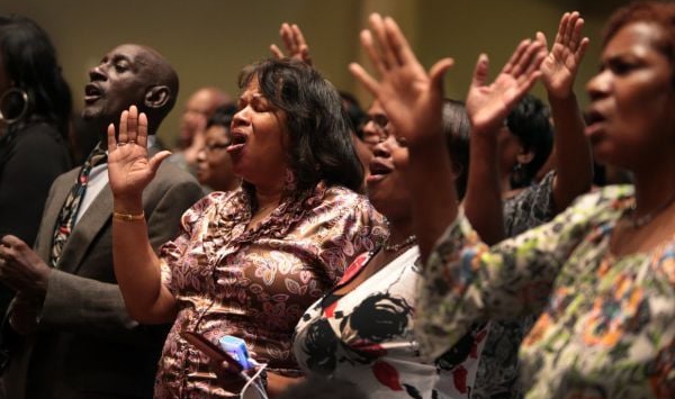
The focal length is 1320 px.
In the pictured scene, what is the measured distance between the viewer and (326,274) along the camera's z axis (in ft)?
10.2

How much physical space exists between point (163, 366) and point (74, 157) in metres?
2.08

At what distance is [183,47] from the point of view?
7.32 meters

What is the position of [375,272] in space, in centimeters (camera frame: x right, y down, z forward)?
(8, 15, 278)

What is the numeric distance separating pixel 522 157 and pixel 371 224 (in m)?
0.96

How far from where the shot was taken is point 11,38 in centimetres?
445

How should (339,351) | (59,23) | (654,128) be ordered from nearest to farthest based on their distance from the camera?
1. (654,128)
2. (339,351)
3. (59,23)

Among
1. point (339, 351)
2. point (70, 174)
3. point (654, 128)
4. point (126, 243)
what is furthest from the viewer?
point (70, 174)

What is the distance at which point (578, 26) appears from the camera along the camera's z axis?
2.74 m

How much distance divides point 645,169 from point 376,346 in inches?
31.7

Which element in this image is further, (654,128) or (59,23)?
(59,23)

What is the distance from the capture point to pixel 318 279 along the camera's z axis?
310 cm

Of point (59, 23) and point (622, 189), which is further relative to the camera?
point (59, 23)

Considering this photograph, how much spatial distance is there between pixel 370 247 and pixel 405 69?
117cm

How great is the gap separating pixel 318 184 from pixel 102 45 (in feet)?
13.4

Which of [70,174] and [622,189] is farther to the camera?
[70,174]

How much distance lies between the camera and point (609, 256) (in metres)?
1.99

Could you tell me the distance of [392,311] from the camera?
2.62 m

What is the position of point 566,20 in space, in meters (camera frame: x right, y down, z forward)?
(0.48, -0.37, 2.75)

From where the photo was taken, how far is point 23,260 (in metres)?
3.61

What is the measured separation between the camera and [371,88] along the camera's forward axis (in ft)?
6.89

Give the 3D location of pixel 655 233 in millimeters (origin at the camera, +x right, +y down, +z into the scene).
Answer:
(470, 50, 1957)

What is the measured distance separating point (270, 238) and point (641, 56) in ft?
4.47
